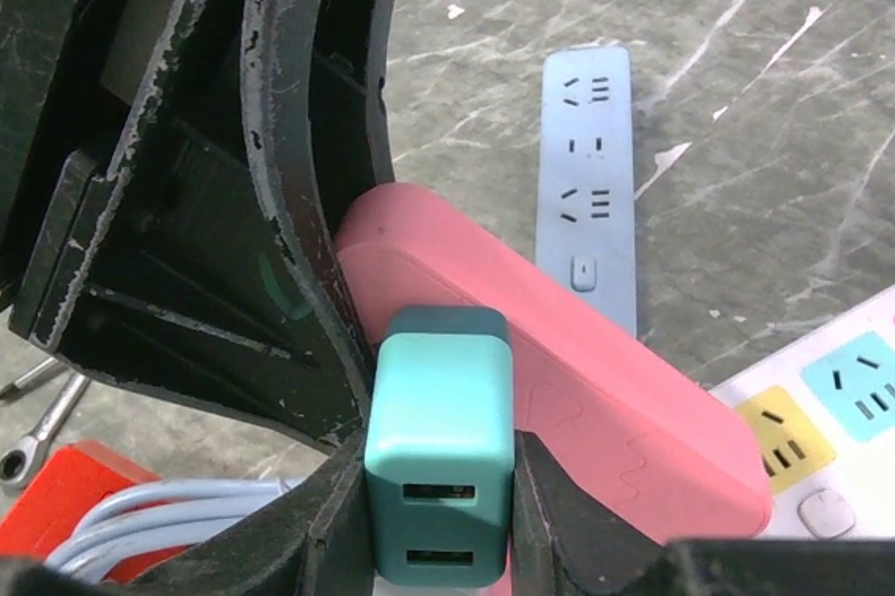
**Cutting the print down the middle and keeping only the left piece, would you still have most of the light blue power strip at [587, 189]?**
no

**If the true camera distance of the plug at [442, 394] were mistakenly recorded as the distance of the light blue power strip, would the recorded value for the light blue power strip be too high or too low?**
too low

**Suppose the light blue power strip gets packed so it sits right over the plug. In the photo, does the light blue power strip move left or right?**
left

**With +z pointing forward from the camera, does the light blue power strip have the greater z coordinate compared with the plug?**
yes

**If the picture were flipped upside down, would the plug be above the light blue power strip?**
yes

